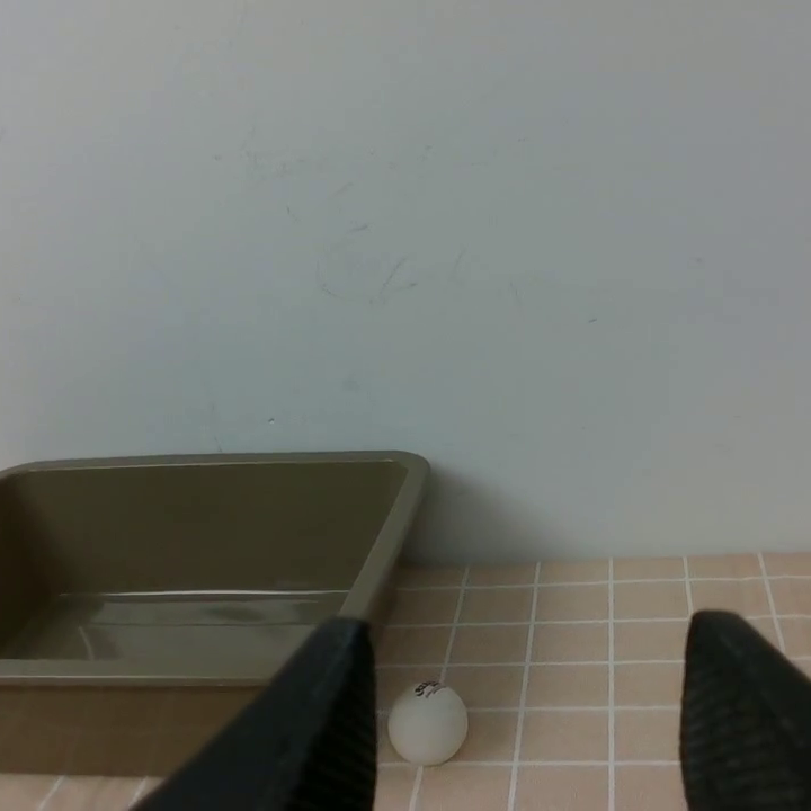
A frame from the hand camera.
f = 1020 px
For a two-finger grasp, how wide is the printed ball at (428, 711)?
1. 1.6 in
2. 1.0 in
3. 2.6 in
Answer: 1
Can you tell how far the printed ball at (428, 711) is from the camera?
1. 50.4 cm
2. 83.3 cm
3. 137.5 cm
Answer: 1
